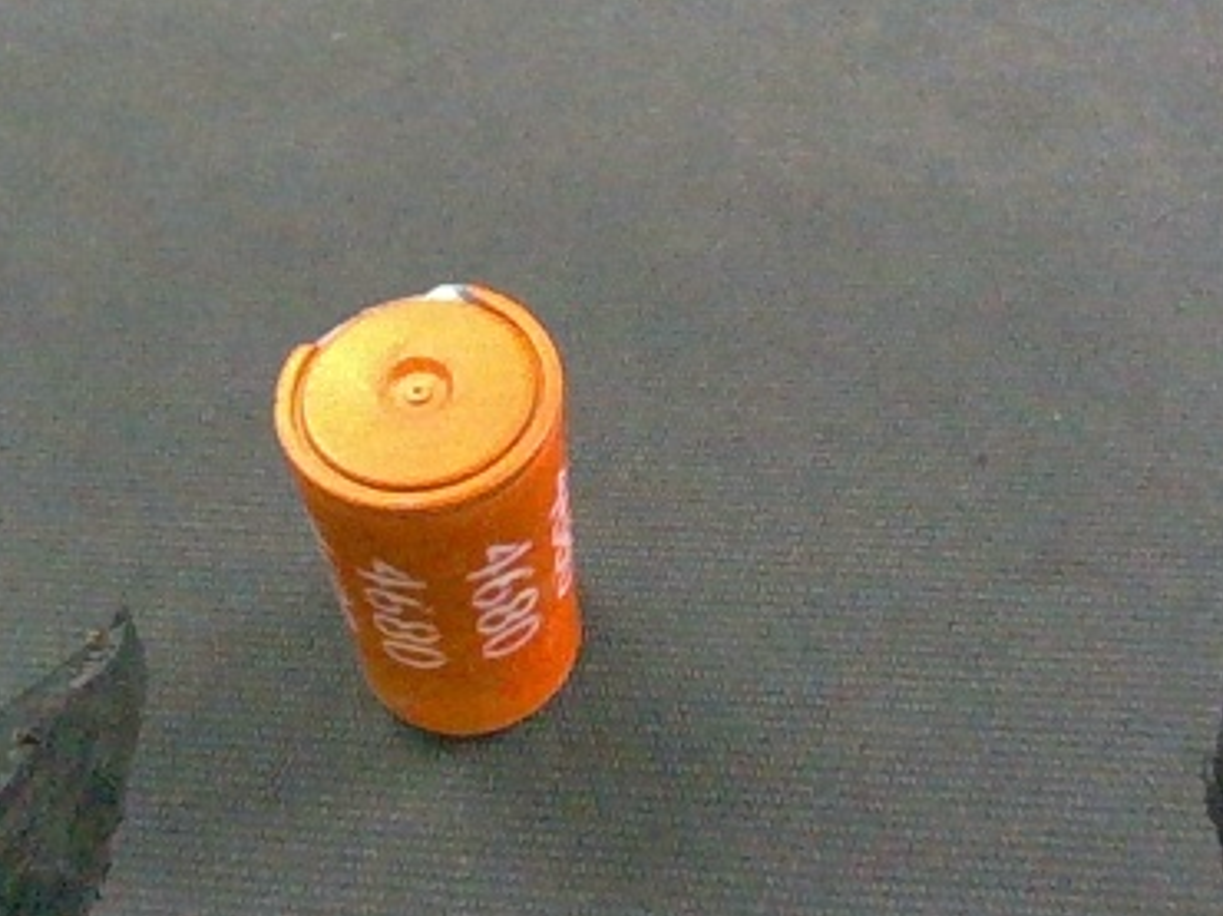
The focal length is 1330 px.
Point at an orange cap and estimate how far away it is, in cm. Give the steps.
Position in the image: (431, 517)
Opposite edges: (328, 559), (567, 470)
Apparent size = sqrt((567 - 328)**2 + (559 - 470)**2) = 255 px
True size ~ 4.1 cm
Depth = focal length * true size / apparent size = 1330 * 4.1 / 255 = 21.4 cm
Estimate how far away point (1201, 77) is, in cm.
39.5
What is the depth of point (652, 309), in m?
0.34
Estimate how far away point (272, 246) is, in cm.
36.3
